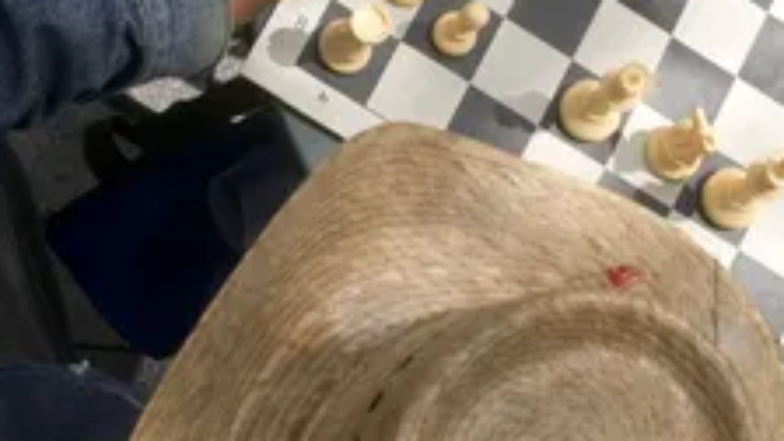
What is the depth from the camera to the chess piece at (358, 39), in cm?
201.8
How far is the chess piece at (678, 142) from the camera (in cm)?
205.7
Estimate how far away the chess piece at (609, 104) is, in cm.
204.9
